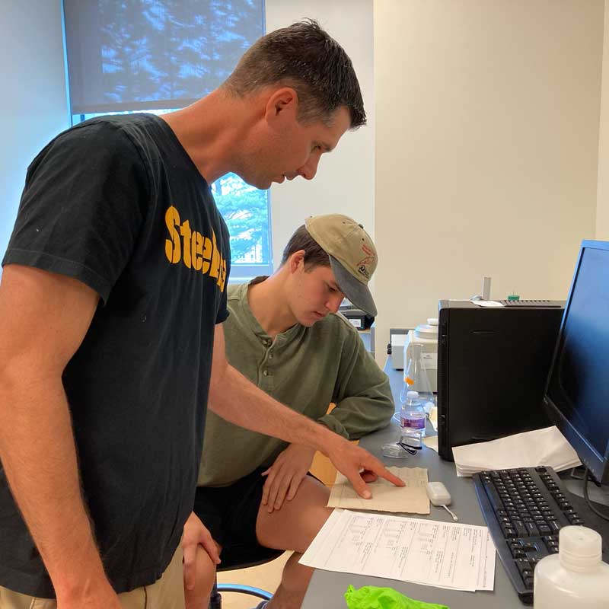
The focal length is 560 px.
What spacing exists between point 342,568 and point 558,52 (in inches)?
91.8

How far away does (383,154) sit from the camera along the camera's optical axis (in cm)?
251

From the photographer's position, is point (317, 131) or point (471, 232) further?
point (471, 232)

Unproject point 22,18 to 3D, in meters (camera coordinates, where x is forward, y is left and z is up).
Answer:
(3.26, 1.65, 1.67)

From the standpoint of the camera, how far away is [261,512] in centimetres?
138

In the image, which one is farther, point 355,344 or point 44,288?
point 355,344

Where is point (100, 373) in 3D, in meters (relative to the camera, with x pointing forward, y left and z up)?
(0.73, 0.27, -0.09)

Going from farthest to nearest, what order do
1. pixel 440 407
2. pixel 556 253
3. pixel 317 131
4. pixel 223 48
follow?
1. pixel 223 48
2. pixel 556 253
3. pixel 440 407
4. pixel 317 131

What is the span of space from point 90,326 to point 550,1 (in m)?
2.42

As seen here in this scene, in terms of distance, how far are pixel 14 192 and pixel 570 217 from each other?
9.90ft

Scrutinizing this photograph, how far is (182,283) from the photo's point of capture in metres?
0.83

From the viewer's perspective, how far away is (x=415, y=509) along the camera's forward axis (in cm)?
98

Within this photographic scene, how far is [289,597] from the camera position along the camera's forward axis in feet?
4.86

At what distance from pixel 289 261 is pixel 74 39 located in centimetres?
292

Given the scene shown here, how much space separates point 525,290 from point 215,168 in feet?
6.25

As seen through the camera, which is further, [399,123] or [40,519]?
[399,123]

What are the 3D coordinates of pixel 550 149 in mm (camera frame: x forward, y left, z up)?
(2383, -1055, 664)

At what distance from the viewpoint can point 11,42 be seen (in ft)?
10.5

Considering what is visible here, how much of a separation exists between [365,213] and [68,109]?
2.08 meters

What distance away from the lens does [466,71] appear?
7.90 feet

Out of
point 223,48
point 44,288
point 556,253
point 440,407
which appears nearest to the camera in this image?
point 44,288

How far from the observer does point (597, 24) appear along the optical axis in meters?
2.28

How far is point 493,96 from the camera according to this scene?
2.40 m
